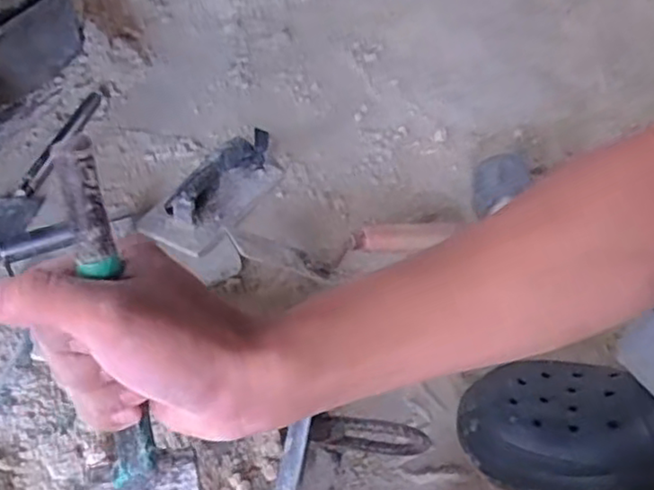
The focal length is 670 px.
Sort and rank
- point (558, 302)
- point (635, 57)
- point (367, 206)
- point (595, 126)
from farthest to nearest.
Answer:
1. point (635, 57)
2. point (595, 126)
3. point (367, 206)
4. point (558, 302)

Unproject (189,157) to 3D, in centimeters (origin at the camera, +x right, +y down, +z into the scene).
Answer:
(-17.2, -10.7, 83.6)

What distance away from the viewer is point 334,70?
1.013 metres

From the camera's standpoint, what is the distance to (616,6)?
1.173m

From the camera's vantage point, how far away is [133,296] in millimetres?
248

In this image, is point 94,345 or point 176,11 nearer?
point 94,345

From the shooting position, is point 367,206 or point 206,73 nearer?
point 367,206

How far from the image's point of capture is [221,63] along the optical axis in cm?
100.4

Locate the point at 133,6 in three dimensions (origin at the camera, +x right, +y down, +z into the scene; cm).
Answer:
(-30.7, -37.2, 107.7)

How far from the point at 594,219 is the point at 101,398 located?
0.765 ft

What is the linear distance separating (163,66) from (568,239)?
79.5cm

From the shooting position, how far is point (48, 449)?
0.430 m

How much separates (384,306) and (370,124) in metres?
0.676

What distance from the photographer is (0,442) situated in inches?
16.96

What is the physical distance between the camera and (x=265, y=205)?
31.06 inches

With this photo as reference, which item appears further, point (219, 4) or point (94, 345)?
point (219, 4)

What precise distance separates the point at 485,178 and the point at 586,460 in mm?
373

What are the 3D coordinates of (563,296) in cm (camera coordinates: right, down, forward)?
(10.9, 2.5, 31.9)

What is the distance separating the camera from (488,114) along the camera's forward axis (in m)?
0.981

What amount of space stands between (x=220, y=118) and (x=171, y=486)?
640 mm

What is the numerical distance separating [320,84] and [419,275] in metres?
0.713

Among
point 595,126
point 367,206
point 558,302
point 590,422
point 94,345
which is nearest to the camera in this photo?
point 94,345

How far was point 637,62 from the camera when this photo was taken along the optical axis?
1062mm
